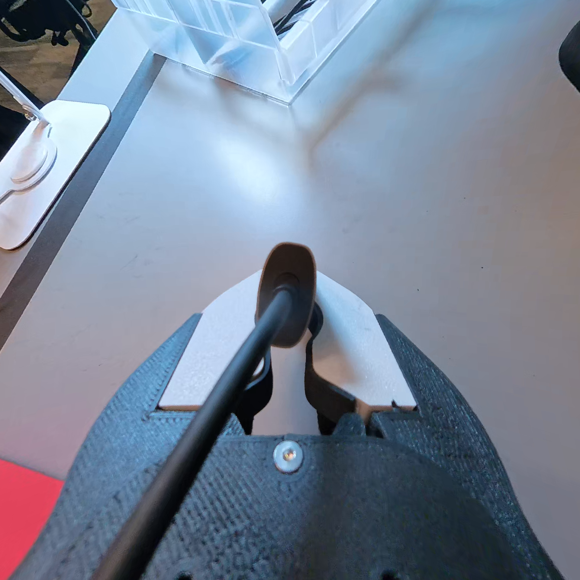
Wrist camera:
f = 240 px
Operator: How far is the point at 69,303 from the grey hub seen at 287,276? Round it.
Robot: about 28cm
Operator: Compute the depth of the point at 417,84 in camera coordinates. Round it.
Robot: about 22cm
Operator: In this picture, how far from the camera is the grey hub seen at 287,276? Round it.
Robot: about 8cm
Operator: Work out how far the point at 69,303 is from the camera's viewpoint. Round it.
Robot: about 25cm
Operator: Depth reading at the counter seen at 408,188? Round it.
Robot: about 19cm
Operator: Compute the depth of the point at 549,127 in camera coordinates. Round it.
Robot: about 18cm
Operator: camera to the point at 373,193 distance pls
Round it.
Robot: about 20cm
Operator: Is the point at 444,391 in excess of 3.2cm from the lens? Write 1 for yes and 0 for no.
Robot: 1
